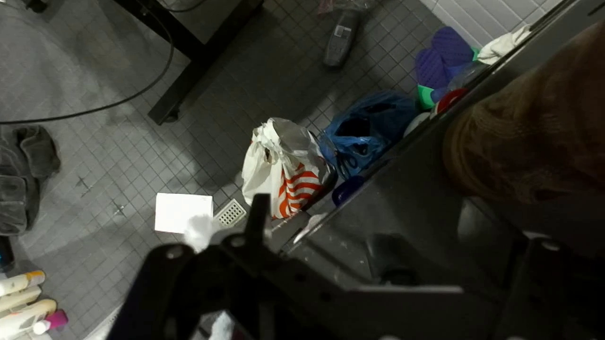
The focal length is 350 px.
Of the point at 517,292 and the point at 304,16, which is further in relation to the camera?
the point at 304,16

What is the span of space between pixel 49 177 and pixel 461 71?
1.526 meters

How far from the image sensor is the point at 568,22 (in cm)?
27.9

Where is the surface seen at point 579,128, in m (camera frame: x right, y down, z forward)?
(0.109, -0.016, 0.136)

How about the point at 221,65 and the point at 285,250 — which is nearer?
the point at 285,250

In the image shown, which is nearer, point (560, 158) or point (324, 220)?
point (560, 158)

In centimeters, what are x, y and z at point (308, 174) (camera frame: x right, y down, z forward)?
(1.9, 1.5, 108.3)

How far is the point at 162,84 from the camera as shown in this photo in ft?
4.182

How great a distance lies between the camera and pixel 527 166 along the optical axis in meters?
0.190

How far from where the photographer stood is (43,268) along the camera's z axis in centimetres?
130.7

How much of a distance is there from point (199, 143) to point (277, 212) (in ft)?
1.247

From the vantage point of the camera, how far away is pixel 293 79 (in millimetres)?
1225

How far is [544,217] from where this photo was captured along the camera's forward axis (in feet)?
0.904

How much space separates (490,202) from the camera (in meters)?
0.277

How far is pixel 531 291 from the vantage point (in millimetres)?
86

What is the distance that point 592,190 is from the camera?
17.1 centimetres

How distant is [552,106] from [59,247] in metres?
1.569

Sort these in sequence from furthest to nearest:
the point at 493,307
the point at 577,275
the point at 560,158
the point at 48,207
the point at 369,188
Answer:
the point at 48,207 > the point at 369,188 > the point at 560,158 > the point at 577,275 > the point at 493,307

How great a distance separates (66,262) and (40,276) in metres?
0.114

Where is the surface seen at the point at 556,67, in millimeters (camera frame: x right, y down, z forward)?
(124, -50, 170)

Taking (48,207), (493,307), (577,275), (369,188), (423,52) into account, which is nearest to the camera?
(493,307)

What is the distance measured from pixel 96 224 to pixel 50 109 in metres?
0.487

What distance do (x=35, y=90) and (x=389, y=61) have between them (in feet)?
4.434
